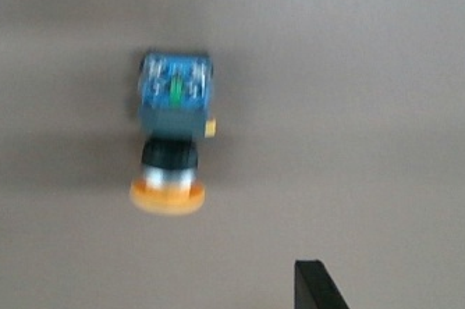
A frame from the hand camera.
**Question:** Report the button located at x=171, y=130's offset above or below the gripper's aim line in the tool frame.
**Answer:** up: 0.8 inches

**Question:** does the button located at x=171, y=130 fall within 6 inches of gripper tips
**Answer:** yes

